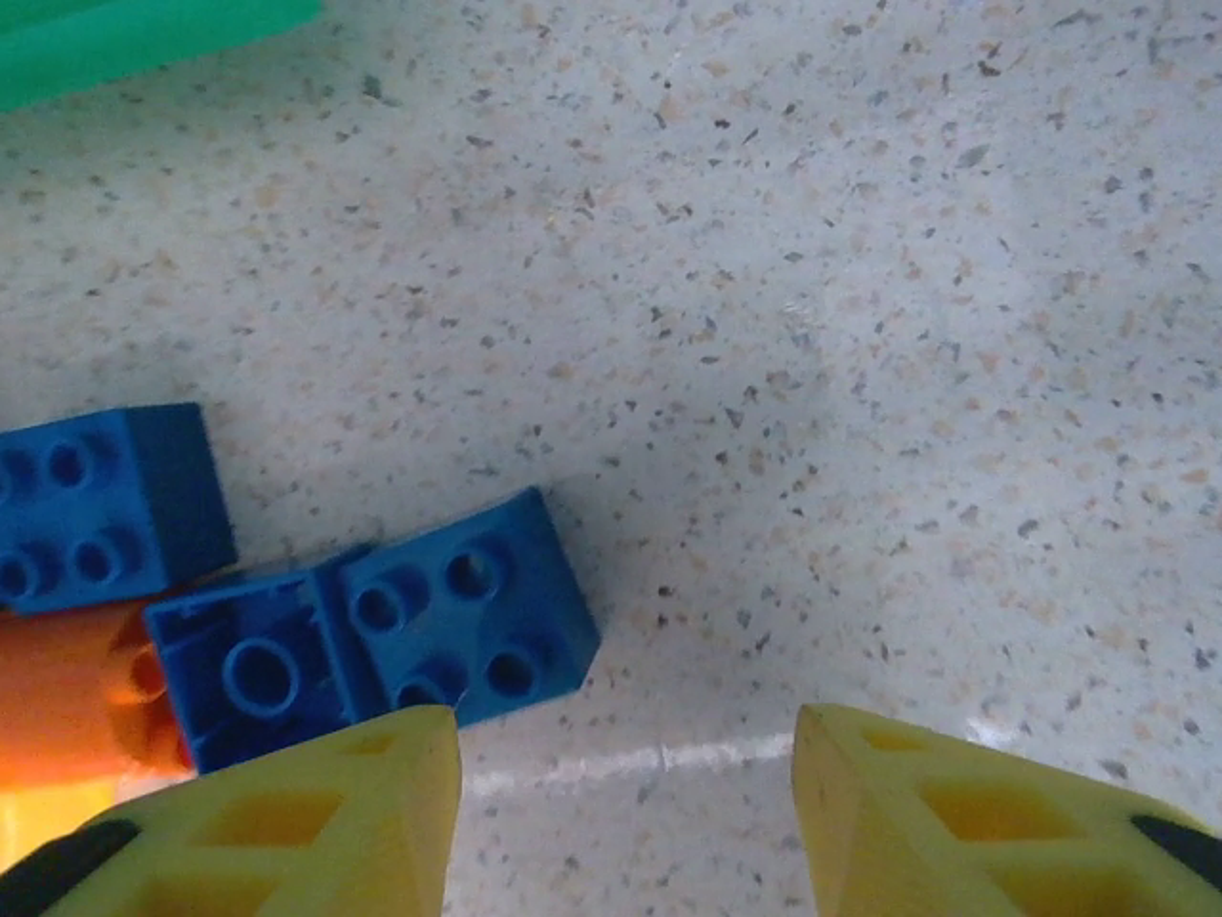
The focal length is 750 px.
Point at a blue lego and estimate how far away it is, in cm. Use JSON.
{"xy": [111, 505], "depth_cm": 12.3}
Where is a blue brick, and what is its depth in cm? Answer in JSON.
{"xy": [252, 650], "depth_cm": 12.2}
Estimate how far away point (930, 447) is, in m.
0.12
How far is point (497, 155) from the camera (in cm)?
12.5
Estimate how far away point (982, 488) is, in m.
0.12
